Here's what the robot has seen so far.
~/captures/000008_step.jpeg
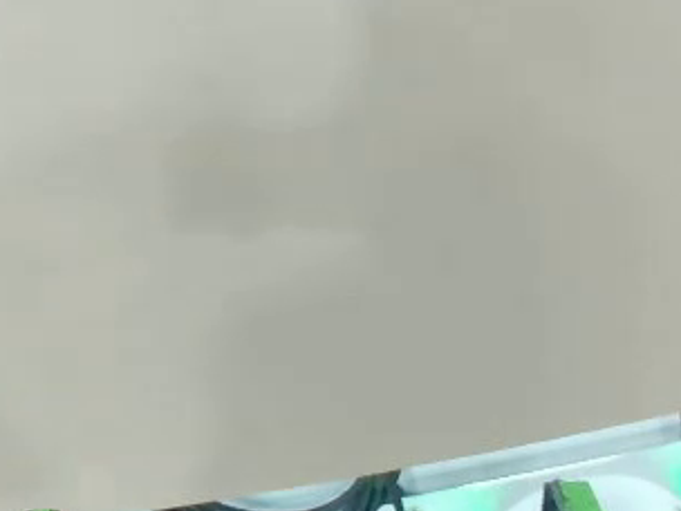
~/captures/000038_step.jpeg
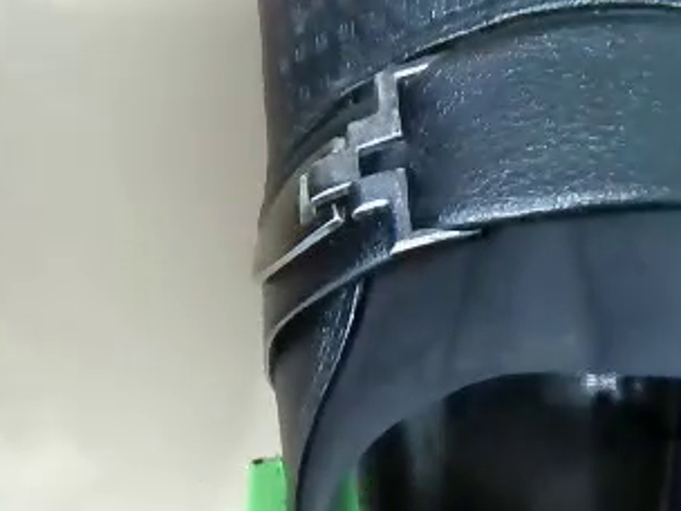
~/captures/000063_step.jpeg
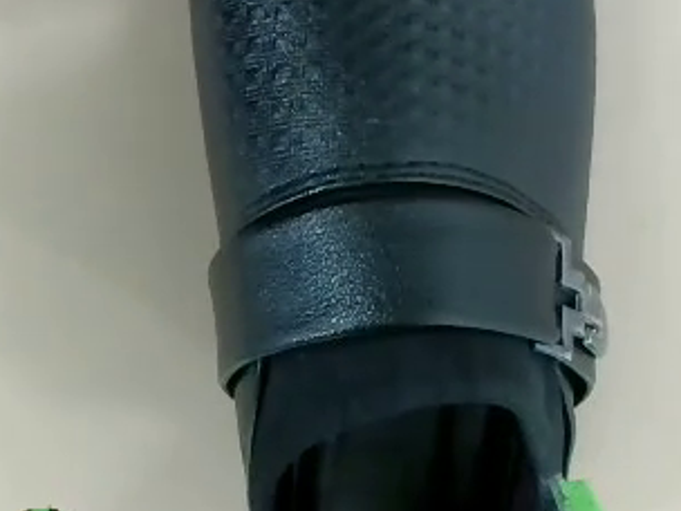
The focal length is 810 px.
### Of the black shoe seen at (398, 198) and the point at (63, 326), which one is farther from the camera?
point at (63, 326)

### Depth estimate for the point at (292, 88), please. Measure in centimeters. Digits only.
14.1

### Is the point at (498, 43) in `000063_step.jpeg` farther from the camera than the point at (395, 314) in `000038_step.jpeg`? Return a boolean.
True

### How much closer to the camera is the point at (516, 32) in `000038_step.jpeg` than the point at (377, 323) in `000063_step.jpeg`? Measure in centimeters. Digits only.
3.5

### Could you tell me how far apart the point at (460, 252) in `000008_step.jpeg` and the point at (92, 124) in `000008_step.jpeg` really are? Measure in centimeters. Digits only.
12.9

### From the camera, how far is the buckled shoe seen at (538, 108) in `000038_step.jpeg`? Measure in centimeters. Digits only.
9.1

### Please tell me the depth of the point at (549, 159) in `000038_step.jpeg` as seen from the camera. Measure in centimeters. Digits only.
8.9

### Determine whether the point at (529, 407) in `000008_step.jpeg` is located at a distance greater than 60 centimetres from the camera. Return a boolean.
False

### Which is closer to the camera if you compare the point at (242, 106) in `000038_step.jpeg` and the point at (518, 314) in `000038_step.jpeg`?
point at (518, 314) in `000038_step.jpeg`

